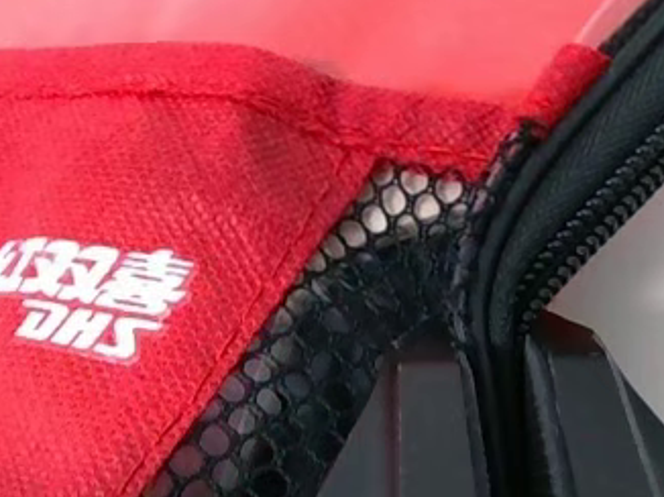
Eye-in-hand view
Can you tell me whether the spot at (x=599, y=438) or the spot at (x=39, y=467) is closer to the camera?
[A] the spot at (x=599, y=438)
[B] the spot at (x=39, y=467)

A

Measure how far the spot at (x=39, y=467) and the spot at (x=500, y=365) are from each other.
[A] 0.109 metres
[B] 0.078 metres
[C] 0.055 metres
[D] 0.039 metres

C

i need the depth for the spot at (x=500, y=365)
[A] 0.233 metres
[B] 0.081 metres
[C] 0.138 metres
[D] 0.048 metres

B

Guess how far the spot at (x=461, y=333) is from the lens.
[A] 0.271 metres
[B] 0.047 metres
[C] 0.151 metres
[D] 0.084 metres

D

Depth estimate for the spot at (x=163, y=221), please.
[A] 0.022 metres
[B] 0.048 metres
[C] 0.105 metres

C

